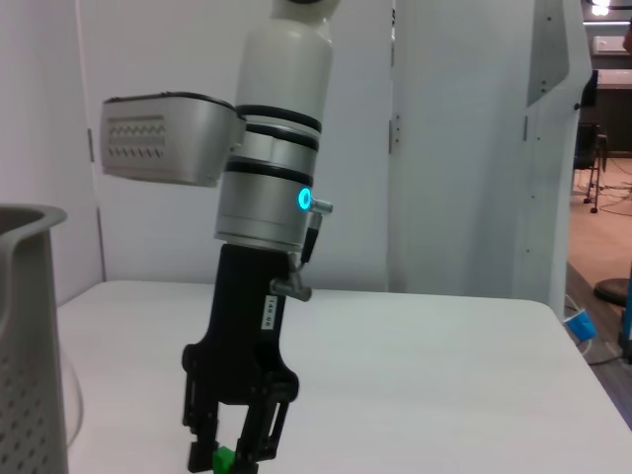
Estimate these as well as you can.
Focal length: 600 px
1. Is it more than 70 in from the camera to pixel (337, 146)? True or false?
False
2. Pixel (423, 414): less than 10 in from camera? True or false?
False
3. What distance separates pixel (453, 56) from pixel (366, 57)?
Approx. 4.1 in
